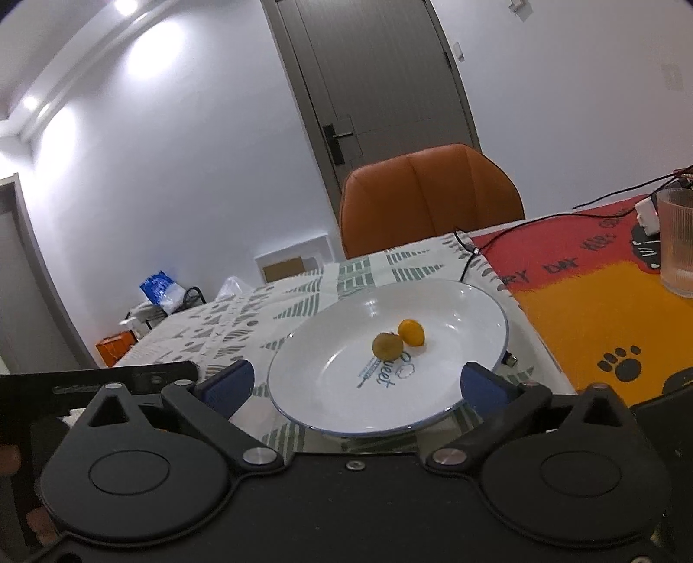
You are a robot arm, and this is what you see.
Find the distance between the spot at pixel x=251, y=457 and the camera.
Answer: ~0.2 ft
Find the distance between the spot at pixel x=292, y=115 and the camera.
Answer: ~5.2 ft
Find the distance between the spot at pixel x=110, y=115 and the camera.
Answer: ~5.0 ft
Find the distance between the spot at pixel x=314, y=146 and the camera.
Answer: ~5.4 ft
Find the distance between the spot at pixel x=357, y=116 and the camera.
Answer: ~5.2 ft
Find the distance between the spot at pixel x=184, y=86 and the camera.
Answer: ~4.9 ft
